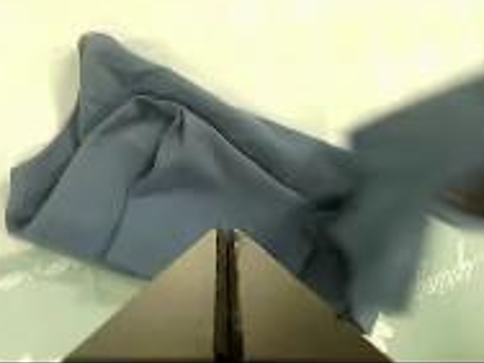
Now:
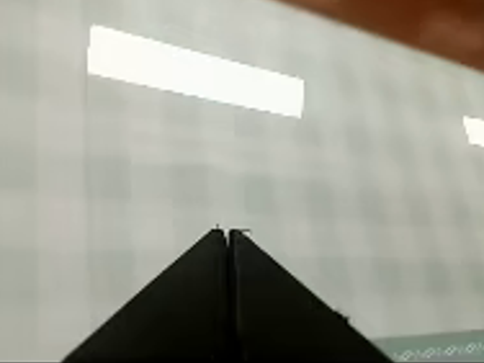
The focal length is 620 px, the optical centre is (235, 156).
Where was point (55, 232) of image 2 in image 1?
[24, 139]
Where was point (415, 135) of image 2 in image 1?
out of view
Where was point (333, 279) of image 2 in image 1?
[308, 128]
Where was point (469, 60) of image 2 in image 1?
out of view
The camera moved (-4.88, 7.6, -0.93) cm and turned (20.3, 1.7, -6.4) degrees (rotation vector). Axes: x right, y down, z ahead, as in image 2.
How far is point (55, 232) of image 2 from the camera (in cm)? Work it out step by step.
In image 1: (24, 139)
Lens distortion: small
Without the rotation = (24, 139) rotated by (-20.3, -1.7, 6.4) degrees = (-17, 340)
Disparity in y = 340 − 232 = 108 px
Pixels from centre = 340 − 156 = 184 px
Depth = (focal length × move down − pixels from centre × move ahead) / disparity = (620 × 7.6 − 184 × (-0.93)) / 108 = (4712 − (-171.12)) / 108 = 4883.12 / 108 = 45.2 cm
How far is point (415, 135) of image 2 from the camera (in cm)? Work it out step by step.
In image 1: out of view, so can't triangulate
Estimated depth ≈ 77.3 cm
